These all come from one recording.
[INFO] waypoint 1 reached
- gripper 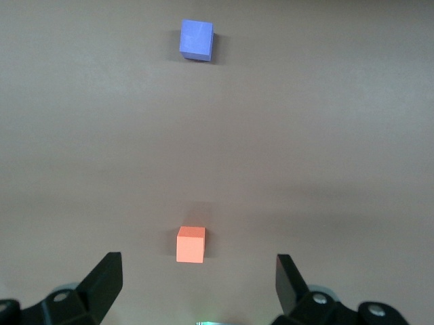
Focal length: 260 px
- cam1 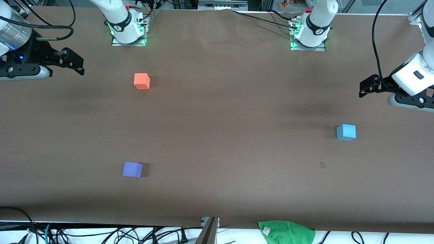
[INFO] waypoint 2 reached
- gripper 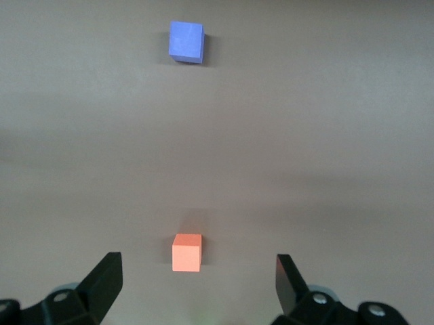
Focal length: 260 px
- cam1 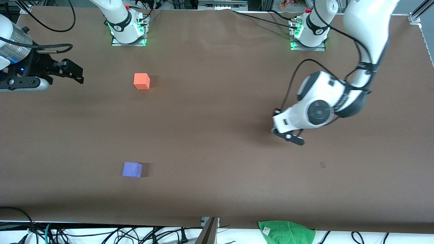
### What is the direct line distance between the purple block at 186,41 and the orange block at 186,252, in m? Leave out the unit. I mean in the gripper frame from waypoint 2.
0.434

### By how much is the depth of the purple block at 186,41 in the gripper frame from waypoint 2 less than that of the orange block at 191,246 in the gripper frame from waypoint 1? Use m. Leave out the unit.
0.110

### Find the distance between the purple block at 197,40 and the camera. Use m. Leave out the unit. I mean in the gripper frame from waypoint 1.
0.510

